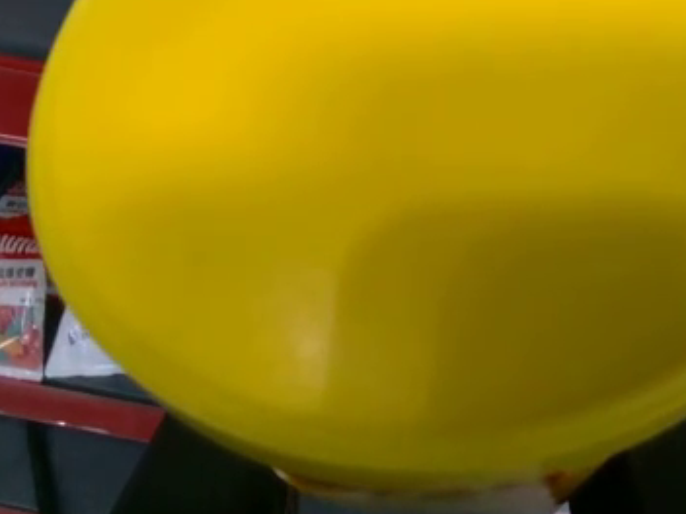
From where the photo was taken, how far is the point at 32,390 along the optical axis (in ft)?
2.139

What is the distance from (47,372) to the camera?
2.133 feet

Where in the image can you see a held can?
(408,476)

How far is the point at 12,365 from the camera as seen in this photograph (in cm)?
65.0

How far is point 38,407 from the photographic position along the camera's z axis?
0.661 m

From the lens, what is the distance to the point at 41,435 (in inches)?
40.31

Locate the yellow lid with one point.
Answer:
(449, 185)
